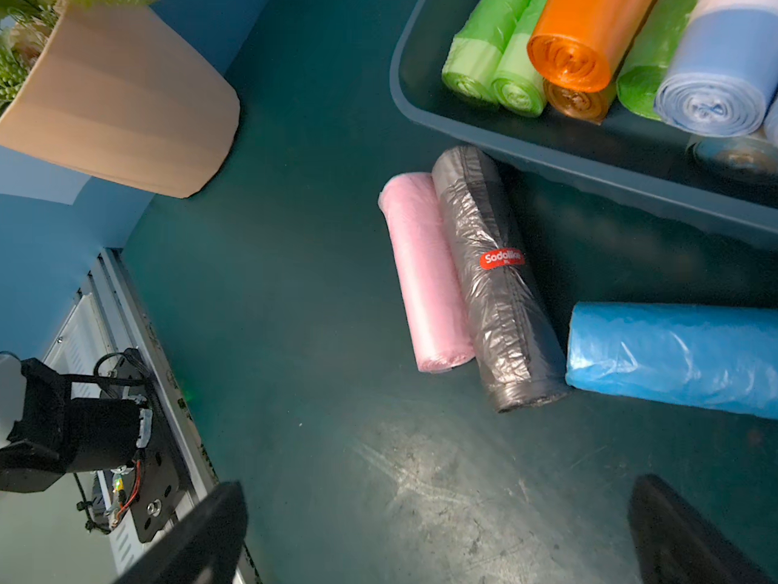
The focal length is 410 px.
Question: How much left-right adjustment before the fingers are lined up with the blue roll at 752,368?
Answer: Around 13.1 cm to the right.

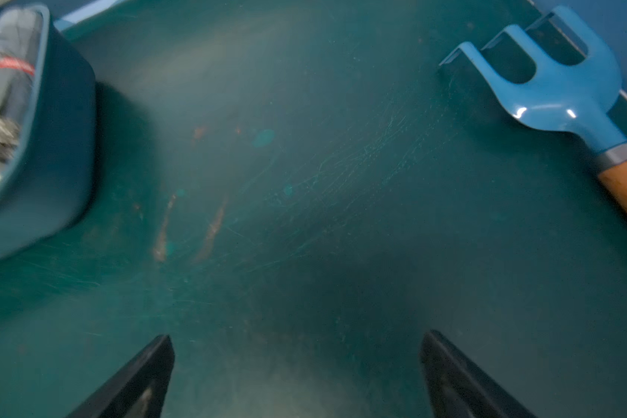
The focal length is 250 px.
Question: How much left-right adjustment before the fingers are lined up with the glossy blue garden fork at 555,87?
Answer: Around 15.7 cm to the right.

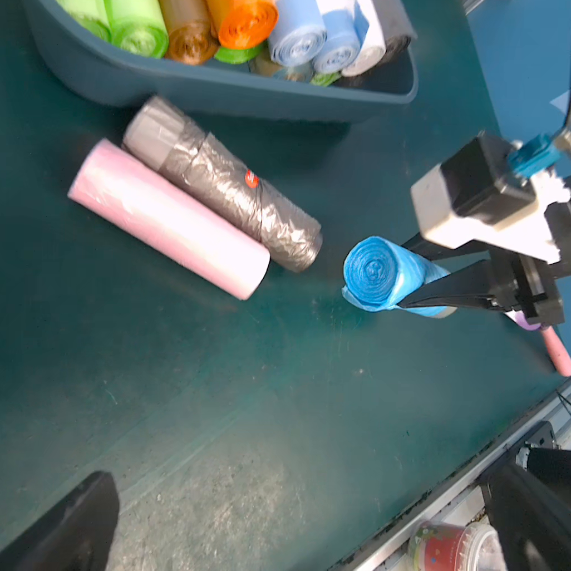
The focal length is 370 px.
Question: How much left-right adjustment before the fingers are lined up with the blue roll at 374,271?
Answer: Around 5.1 cm to the right.

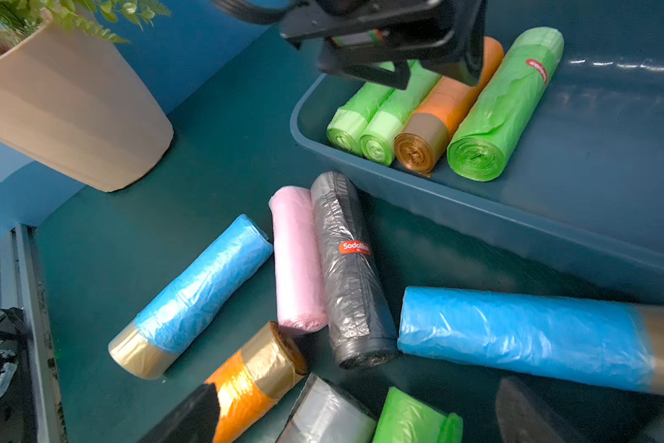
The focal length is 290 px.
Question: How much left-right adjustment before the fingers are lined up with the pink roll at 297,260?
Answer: Around 4.6 cm to the left.

